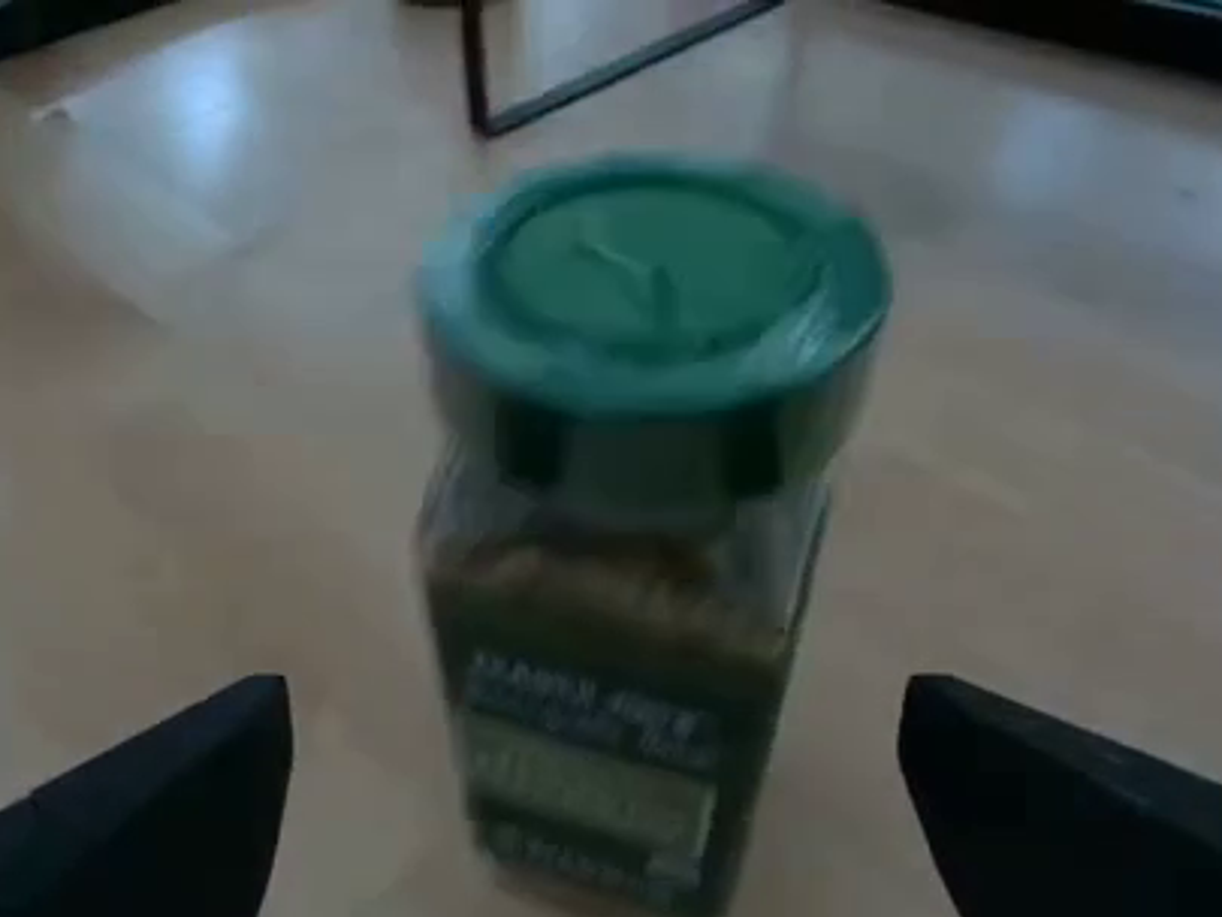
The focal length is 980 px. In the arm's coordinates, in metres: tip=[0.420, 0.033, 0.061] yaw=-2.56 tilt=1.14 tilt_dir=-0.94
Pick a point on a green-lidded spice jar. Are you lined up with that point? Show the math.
Green-lidded spice jar: pixel (659, 288)
Going straight down, the gripper lands at: (598, 712)
Error right in the image: about 0.009 m
Error up in the image: about 0.024 m
Image right, in the arm's axes = (cos(yaw), sin(yaw)) = (cos(-2.56), sin(-2.56)) = (-0.836, -0.549)
Image up, in the arm's axes = (-sin(yaw), cos(yaw)) = (0.549, -0.836)
Move = error right * image right + error up * image up = 0.009 * (-0.836, -0.549) + 0.024 * (0.549, -0.836) = (0.006, -0.025) m
New position = tip + move = (0.420, 0.033) + (0.006, -0.025) = (0.426, 0.008) m
Distance to move = sqrt(0.006^2 + (-0.025)^2) = 0.026 m
Lined up (within 0.02 m)? 0.026 >= 0.02, so no
